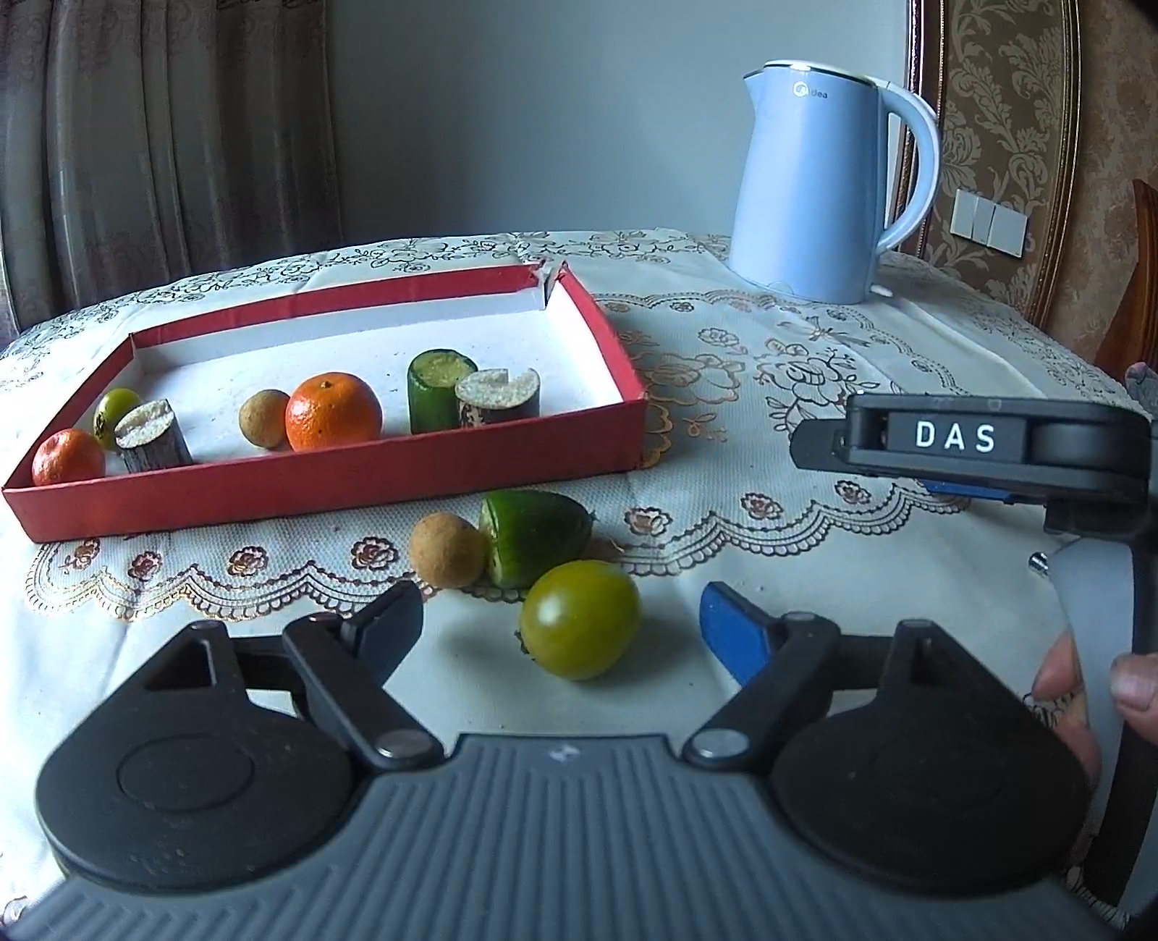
Prompt: In a depth visualization where nearer surfaces are drawn brighter, which would appear darker, the worktop at (x=724, y=404) or the green chunk at (x=535, y=536)?
Response: the worktop

Prompt: If a scanner moves across this frame right to left, which of the worktop at (x=724, y=404) or the green chunk at (x=535, y=536) gets scanned earlier?
Response: the worktop

Prompt: If the camera's near clipping plane were pushed steadily outward, which of the green chunk at (x=535, y=536) or the worktop at (x=724, y=404) would get clipped first?
Response: the green chunk

Prompt: For someone opposite the camera, to bring the small brown fruit at (x=446, y=550) closer to the worktop at (x=724, y=404), should I say move it to your left or right?
Response: left

Prompt: Suppose the planner flips the frame vertically. Which side, right or left, holds the red tray at (x=325, y=499)?
Response: left

